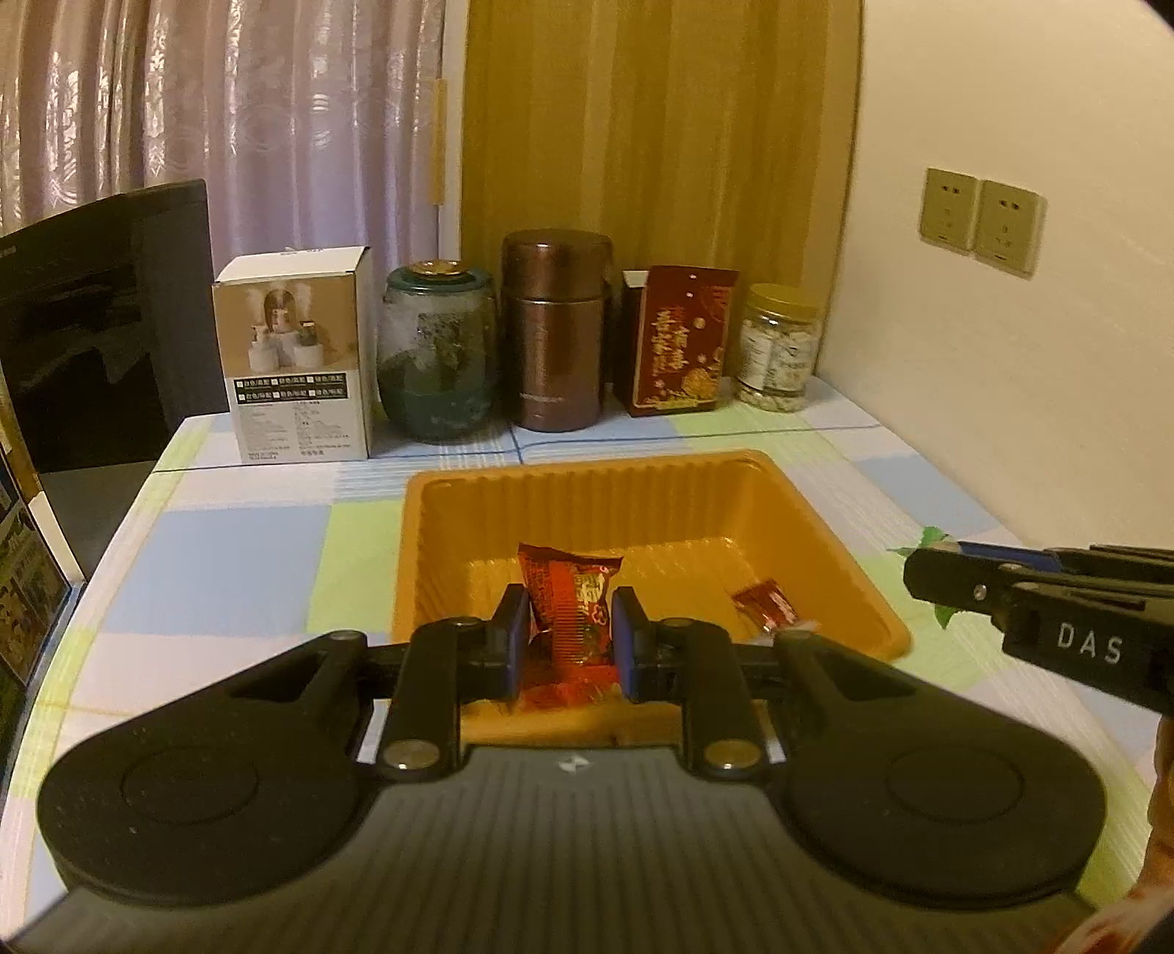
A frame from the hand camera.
Query: If y coordinates were measured upward from the bottom edge of the photo, which of the red sachet @ (767,604) or the brown flask would have the larger y? Answer in JSON.
Result: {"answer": "the brown flask"}
Query: Comparing closeness to the camera, which of these claims is a mistake: the red packet @ (574,602) is nearer or the brown flask is nearer? Answer in JSON.
Result: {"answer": "the brown flask is nearer"}
Query: Turning the picture 90 degrees anticlockwise into portrait, which half would hold the red sachet @ (767,604), the bottom or top? Answer in JSON.
Result: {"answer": "top"}
Query: If you rotated this photo by 180 degrees, would the red sachet @ (767,604) be the higher of the two, compared with the brown flask? Answer in JSON.
Result: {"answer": "yes"}
Query: Which half of the photo could you skip when looking for the part of the orange tray @ (837,544), right or left? Answer in JSON.
Result: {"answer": "left"}
Query: If a crop mistakenly cut the red sachet @ (767,604) out of the photo, which half was kept, right or left? Answer in JSON.
Result: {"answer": "left"}
